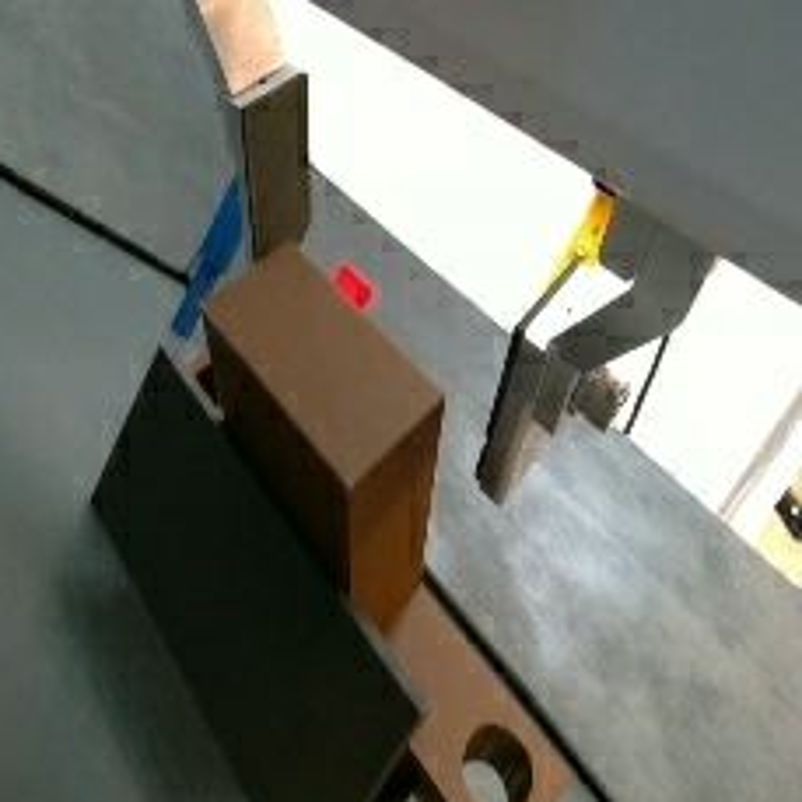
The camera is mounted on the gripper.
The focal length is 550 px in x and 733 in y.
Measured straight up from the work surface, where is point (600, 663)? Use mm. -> 40 mm
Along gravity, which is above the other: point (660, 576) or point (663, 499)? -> point (663, 499)
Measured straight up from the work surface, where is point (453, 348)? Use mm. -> 108 mm
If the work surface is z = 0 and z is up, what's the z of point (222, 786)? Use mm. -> 0 mm
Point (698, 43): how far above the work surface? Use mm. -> 132 mm
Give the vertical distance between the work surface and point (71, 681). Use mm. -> 0 mm
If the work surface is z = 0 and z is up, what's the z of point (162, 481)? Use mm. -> 25 mm
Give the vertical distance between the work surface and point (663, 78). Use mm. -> 129 mm
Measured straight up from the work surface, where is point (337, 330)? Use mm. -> 88 mm
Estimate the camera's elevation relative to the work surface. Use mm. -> 99 mm
